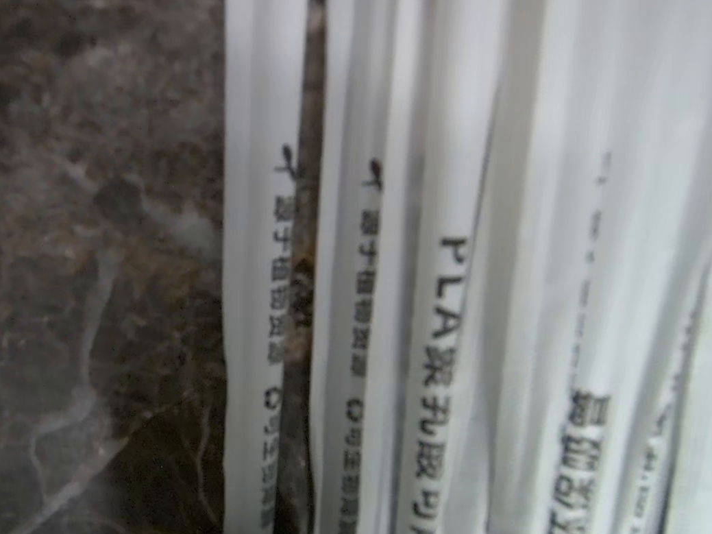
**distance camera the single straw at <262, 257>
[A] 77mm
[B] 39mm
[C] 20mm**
[A] 77mm

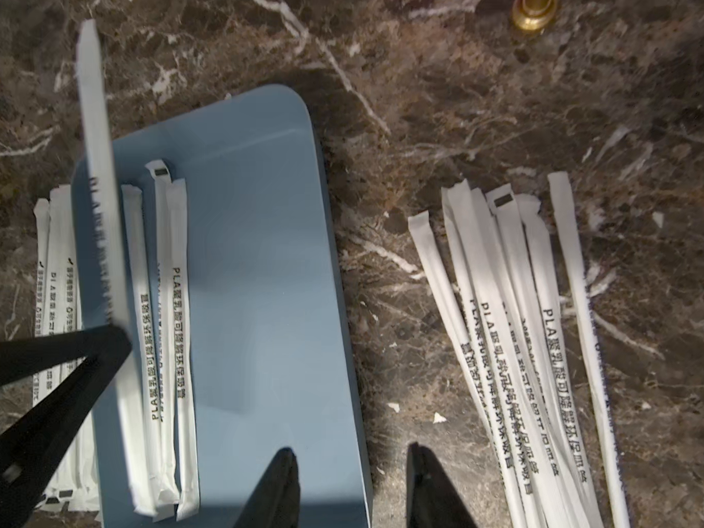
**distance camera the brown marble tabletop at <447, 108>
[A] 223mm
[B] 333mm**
[A] 223mm

